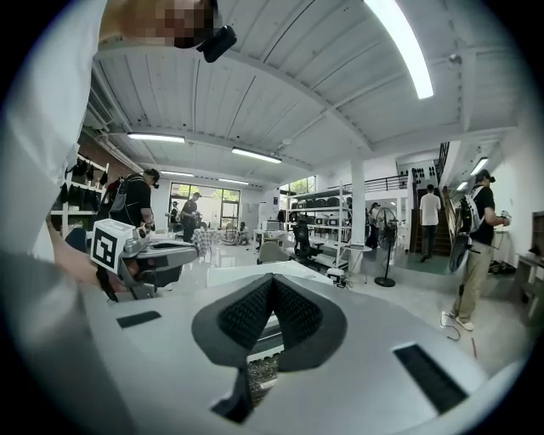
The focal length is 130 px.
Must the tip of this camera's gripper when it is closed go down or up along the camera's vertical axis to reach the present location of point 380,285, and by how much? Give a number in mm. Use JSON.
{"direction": "down", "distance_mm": 1336}

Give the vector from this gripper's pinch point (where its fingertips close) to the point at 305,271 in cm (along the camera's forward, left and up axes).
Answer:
(41.1, -14.3, -20.2)

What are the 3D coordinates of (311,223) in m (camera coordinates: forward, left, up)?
(3.366, -1.009, -0.306)

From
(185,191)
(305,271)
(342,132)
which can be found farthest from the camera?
(185,191)

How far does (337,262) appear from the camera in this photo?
8.214ft

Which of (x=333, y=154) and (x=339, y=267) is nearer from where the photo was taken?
(x=339, y=267)

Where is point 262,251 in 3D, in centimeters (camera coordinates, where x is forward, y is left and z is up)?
(179.9, 16.8, -55.5)

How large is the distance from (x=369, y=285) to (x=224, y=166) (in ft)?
17.868

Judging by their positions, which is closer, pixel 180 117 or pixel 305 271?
pixel 305 271

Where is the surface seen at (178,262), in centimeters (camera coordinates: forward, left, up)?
(18.2, 16.2, -8.5)

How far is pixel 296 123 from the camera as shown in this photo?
2.153 m

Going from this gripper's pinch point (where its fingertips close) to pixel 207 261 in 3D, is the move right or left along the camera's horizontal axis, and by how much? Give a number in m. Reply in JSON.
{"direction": "left", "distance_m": 1.770}

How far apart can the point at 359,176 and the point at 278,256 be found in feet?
8.446

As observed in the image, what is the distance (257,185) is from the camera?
5382 mm

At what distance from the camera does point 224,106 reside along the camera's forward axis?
1.760m

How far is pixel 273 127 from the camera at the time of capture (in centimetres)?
232.3

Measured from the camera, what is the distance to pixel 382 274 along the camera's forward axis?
209.3cm

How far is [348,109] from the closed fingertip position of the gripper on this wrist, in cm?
255.7

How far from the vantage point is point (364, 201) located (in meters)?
2.571

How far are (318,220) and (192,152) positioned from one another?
4202 mm

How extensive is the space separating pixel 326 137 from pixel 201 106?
2.537m

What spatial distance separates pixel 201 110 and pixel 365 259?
15.084ft

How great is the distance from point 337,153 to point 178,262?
3.757 metres

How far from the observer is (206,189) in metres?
5.114

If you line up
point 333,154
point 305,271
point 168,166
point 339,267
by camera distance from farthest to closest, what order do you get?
point 168,166 > point 333,154 > point 339,267 > point 305,271

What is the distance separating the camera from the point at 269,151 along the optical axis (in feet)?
10.921

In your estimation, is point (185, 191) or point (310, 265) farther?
point (185, 191)
